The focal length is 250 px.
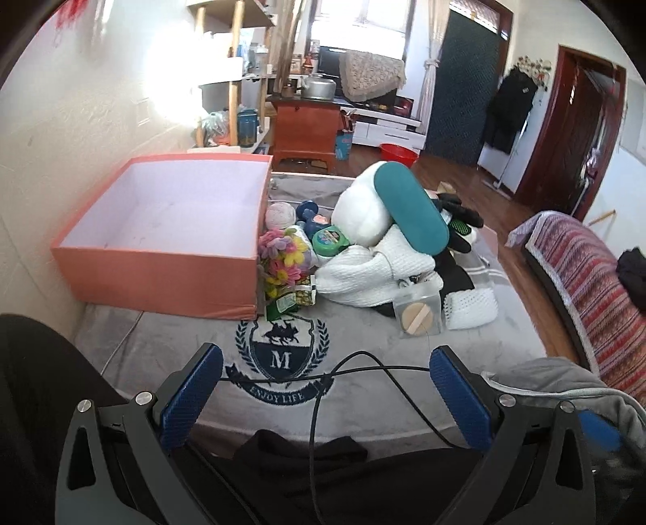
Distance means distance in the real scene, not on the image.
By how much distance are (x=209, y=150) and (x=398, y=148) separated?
1.835 meters

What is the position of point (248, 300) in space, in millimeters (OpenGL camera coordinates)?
(-93, -35, -307)

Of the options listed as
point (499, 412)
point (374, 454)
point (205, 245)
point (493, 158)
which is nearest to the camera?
point (499, 412)

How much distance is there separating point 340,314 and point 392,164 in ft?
0.798

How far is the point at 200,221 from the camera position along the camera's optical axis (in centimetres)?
45.9

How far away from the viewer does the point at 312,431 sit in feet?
0.813

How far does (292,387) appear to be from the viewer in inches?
11.25

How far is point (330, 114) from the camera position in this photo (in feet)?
4.413

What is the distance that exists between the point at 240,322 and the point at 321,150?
150.7cm

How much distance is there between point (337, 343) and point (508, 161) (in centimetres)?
287.1

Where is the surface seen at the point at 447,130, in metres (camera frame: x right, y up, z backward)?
(1.378, 1.560, -2.164)

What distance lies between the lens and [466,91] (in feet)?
5.966

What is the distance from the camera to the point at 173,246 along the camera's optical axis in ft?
1.322

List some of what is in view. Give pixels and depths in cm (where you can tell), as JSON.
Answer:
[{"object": "orange box", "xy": [161, 250]}, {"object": "grey blanket", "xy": [363, 331], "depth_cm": 35.8}]

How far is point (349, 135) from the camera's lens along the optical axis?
1.709m

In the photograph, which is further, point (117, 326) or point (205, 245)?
point (205, 245)

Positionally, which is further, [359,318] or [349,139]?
[349,139]

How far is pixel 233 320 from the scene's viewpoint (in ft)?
1.126
